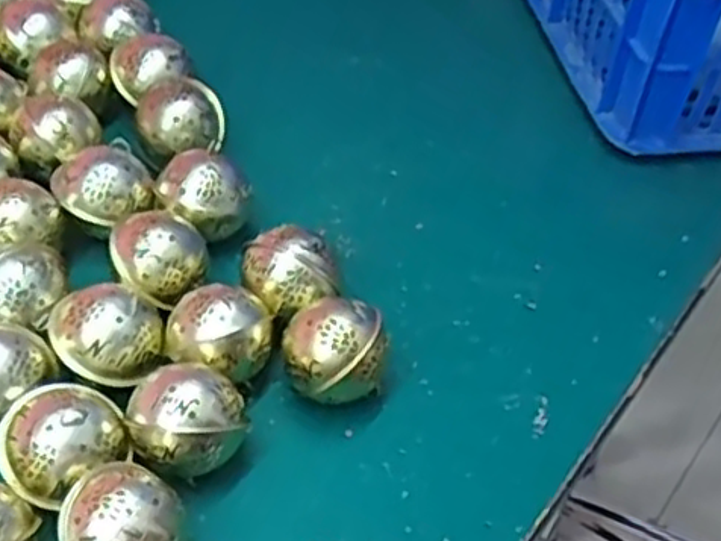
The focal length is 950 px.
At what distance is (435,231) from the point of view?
0.628 meters

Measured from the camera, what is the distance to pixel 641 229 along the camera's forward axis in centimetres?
64.0

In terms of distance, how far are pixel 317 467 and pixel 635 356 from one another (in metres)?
0.205

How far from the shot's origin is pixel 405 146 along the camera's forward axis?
0.694 m

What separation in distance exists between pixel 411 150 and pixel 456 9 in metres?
0.258

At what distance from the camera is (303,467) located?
1.613 feet

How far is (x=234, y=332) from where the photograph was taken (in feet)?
1.621

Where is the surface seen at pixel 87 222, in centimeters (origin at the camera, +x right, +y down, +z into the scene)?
(-16.8, -2.9, 58.5)

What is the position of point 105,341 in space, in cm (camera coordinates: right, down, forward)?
(-13.3, 3.7, 49.2)

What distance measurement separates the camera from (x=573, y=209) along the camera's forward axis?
0.640 m

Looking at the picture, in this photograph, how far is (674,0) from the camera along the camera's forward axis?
25.05 inches

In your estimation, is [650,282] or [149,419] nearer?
[149,419]

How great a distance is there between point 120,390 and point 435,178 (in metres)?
0.273

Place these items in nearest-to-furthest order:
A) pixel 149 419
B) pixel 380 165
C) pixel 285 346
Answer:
1. pixel 149 419
2. pixel 285 346
3. pixel 380 165

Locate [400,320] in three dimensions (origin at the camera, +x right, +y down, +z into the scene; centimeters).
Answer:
(2.4, 3.0, 56.7)

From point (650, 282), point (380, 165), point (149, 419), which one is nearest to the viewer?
point (149, 419)

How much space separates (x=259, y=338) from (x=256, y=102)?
28.5 centimetres

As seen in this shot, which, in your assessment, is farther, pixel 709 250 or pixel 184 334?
pixel 709 250

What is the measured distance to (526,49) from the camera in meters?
0.822

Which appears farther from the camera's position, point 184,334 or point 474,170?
point 474,170

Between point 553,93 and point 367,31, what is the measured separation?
170mm

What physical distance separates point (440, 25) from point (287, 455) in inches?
19.17

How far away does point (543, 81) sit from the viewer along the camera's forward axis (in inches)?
30.81
